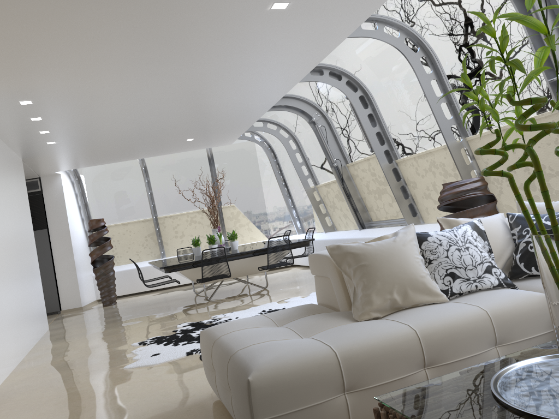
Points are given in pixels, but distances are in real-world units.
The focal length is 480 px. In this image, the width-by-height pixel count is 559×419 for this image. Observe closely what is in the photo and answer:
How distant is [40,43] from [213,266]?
441cm

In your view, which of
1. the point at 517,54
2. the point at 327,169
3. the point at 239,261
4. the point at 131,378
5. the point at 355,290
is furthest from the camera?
the point at 327,169

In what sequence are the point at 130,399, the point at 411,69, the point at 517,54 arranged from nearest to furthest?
the point at 130,399, the point at 517,54, the point at 411,69

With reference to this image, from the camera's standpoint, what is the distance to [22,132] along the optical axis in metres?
6.57

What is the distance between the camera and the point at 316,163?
979cm

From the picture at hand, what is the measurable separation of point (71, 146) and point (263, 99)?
334cm

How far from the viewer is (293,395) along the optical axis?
2214 millimetres

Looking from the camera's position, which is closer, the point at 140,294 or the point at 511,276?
the point at 511,276

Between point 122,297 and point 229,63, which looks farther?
point 122,297

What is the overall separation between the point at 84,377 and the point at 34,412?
0.82 meters

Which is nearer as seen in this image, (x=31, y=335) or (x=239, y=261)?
(x=31, y=335)

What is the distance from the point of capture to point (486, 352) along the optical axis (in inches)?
101

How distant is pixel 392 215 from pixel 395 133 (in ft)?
5.06

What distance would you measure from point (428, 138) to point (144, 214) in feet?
24.2

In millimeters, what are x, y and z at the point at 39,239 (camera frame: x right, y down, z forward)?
(-5036, 625, 10162)

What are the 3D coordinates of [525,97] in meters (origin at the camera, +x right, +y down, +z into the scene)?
(2.49, -1.13, 4.89)

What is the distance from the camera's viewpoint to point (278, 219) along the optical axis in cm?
1200

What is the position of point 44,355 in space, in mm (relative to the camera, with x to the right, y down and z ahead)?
(-2848, 1776, 5866)

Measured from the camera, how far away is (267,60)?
17.6ft

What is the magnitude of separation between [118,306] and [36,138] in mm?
3978

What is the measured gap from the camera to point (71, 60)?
174 inches

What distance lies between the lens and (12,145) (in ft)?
23.5

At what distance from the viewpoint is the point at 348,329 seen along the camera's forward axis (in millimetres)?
2622
